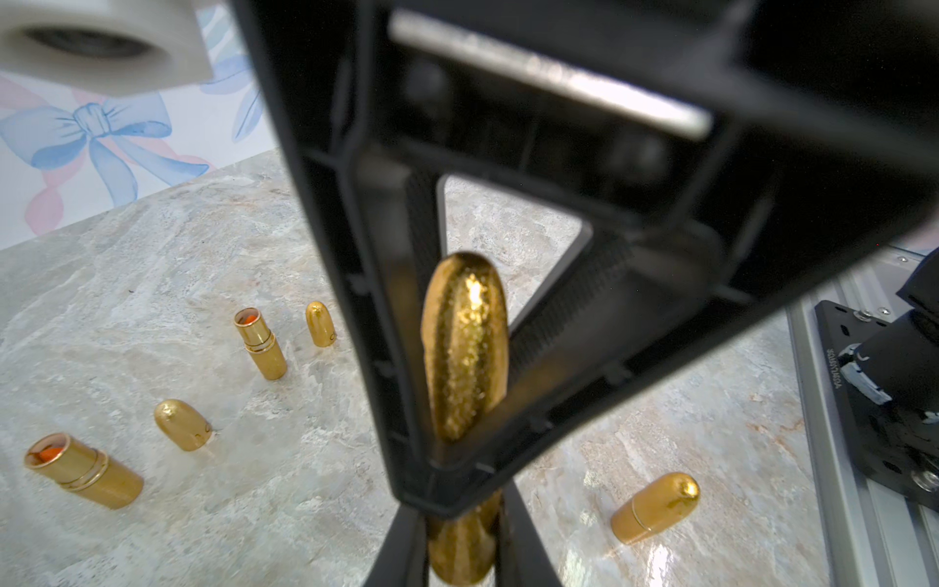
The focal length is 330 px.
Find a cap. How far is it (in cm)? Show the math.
Pixel: (321, 326)
Opposite edges: (312, 301), (327, 346)
Apparent size = √((327 - 312)² + (346 - 301)²) = 47 px
True size ≈ 4.0 cm
Distance from the camera = focal length × true size / apparent size = 330 × 4.0 / 47 = 28.1 cm
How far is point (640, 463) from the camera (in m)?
0.238
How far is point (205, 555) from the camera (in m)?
0.184
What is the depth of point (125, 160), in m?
0.396
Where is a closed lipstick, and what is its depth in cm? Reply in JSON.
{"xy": [656, 507], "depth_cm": 17.1}
